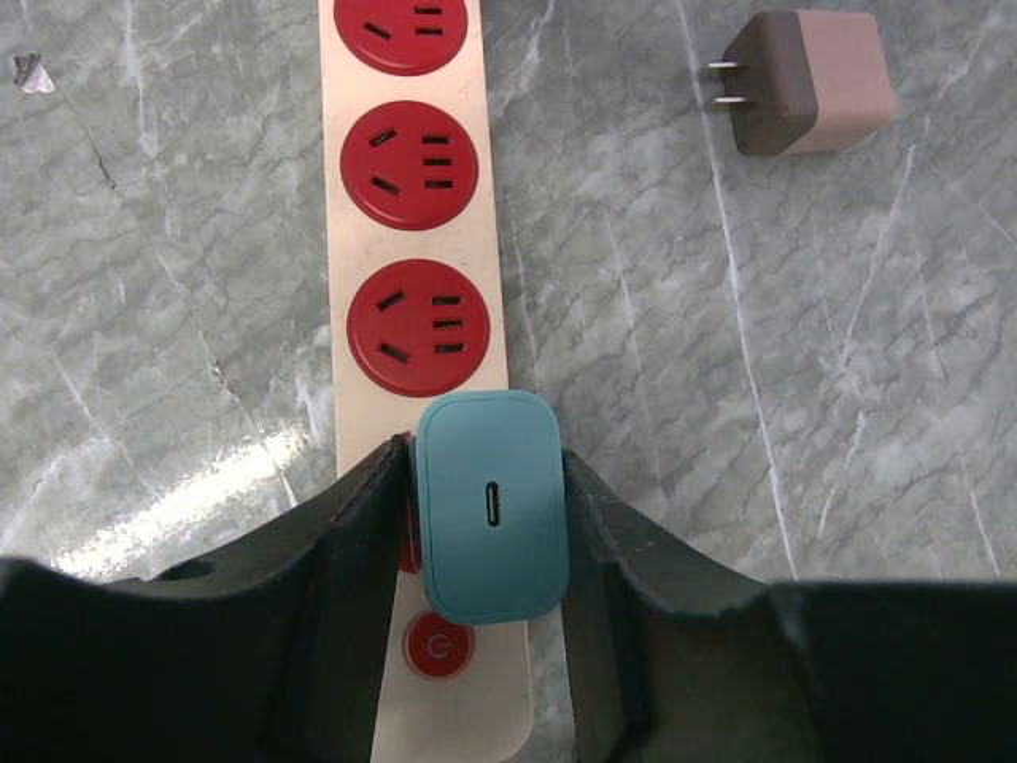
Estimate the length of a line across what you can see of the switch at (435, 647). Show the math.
Physical size ≈ 1.7 cm
Edge pixels: (405, 634), (468, 662)
Size in pixels = √((468 − 405)² + (662 − 634)²) = 69 px
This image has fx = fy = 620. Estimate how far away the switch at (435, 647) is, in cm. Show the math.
Depth = focal length × physical size / size in pixels = 620 × 1.7 / 69 = 15.3 cm
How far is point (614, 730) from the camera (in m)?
0.072
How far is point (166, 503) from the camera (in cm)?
17.4
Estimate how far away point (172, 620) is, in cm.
4.6
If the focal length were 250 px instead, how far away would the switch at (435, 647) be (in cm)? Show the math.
Depth = focal length × physical size / size in pixels = 250 × 1.7 / 69 = 6.2 cm
